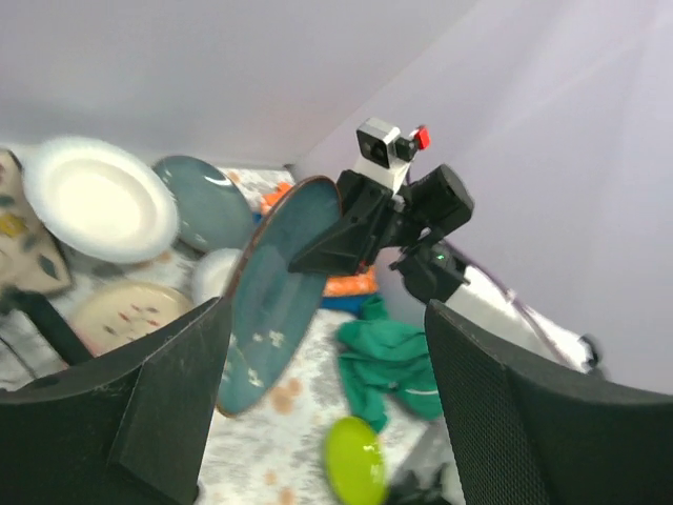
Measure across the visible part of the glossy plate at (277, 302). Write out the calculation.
Real size ≈ 19.9 cm
Edge pixels: (218, 408), (328, 179)
Apparent size = √((328 − 218)² + (408 − 179)²) = 254 px
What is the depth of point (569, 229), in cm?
78.8
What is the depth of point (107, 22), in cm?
49.3
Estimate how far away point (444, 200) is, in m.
0.453
